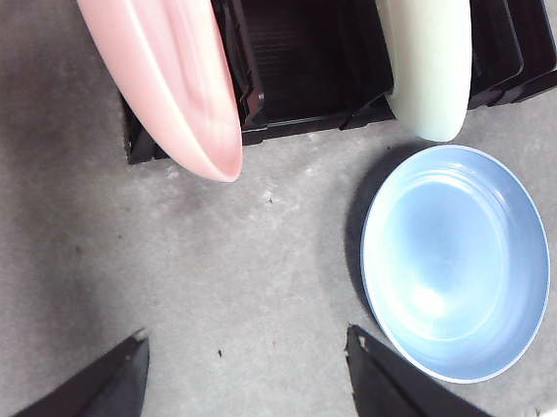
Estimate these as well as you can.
* **the rack @ column 311, row 67 lateral displacement from the jaws:** Right 0.050 metres
* **side shift to align with the green plate @ column 429, row 57:** Right 0.094 metres
* **tool tip to the rack @ column 311, row 67 along axis:** 0.293 metres
* **TCP to the green plate @ column 429, row 57 along tool axis:** 0.150 metres
* **Up/down (gripper camera) from the tool axis to the green plate @ column 429, row 57:** Up
